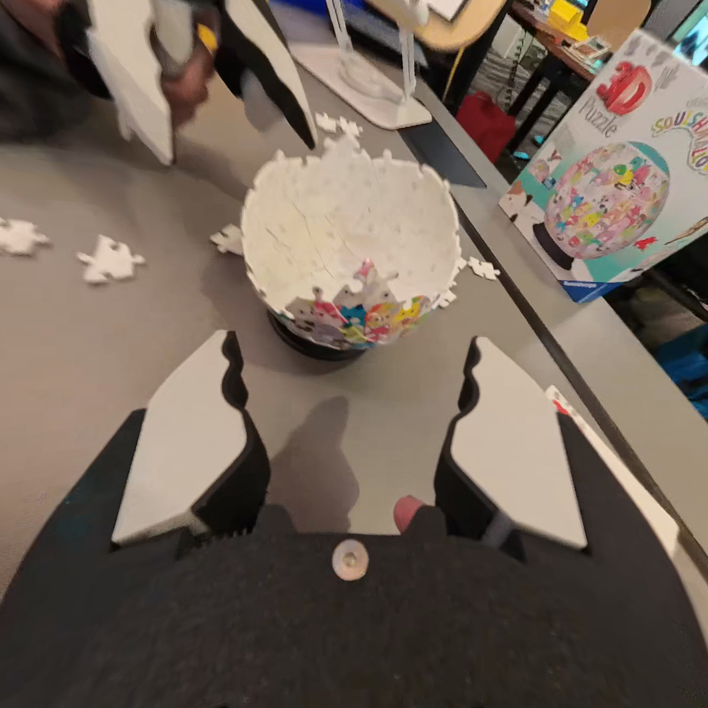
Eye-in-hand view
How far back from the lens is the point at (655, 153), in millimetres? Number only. 294
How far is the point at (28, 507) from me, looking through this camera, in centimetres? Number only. 13.3
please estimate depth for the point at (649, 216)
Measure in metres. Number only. 0.306
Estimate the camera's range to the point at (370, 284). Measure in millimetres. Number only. 133
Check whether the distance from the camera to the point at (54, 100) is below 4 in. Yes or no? no
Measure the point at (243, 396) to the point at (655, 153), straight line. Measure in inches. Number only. 17.4
